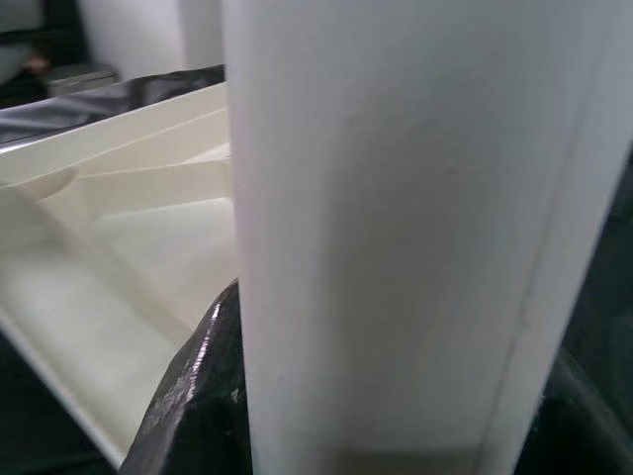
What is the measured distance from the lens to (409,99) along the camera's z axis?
0.144 ft

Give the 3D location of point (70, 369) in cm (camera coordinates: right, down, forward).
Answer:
(-9.9, 5.6, 16.1)

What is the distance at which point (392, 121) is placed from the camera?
45mm

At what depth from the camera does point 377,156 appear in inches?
1.83

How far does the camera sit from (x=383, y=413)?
0.053 metres

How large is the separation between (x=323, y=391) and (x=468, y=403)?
2.0cm

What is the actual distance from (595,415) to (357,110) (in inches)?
2.13

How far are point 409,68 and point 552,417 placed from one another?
2.10 inches

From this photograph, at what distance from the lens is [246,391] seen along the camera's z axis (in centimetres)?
5.9

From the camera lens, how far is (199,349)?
63mm

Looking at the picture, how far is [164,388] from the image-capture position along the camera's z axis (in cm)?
6.1

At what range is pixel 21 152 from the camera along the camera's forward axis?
0.246 m

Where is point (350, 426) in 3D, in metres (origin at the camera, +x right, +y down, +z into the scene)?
(0.005, 0.026, 0.054)

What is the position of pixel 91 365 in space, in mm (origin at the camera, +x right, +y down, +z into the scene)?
(-92, 55, 164)

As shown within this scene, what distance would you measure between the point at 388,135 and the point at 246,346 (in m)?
0.036

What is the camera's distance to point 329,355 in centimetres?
5.2

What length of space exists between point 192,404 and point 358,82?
0.048m

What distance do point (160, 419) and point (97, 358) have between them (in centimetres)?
13.3
